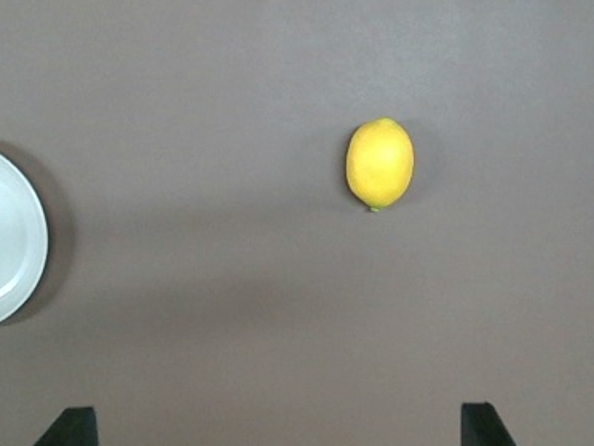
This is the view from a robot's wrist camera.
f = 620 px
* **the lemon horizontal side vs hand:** right
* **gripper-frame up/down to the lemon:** 40 millimeters up
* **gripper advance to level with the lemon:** 416 millimeters
